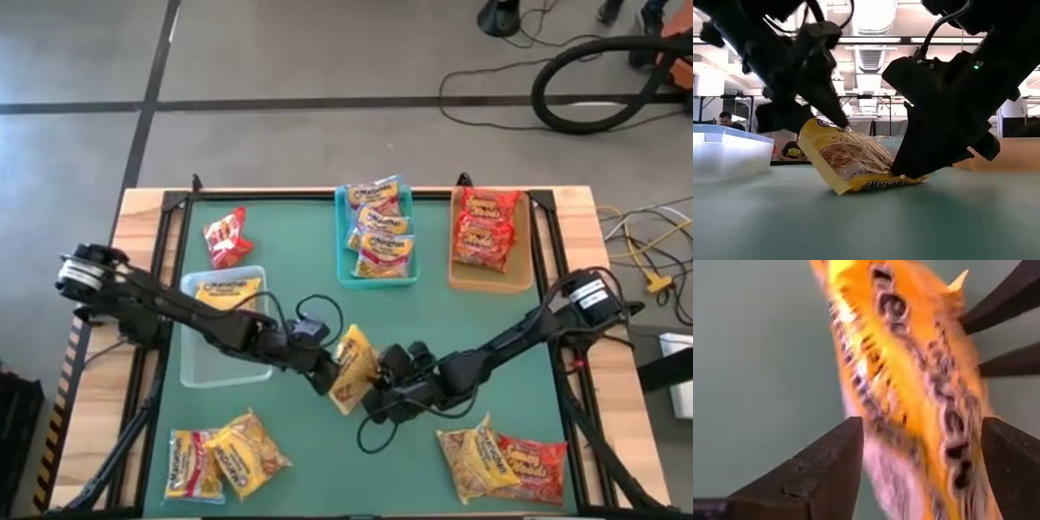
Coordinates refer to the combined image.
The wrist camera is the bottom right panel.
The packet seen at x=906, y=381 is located 0.022m from the end effector's fingertips.
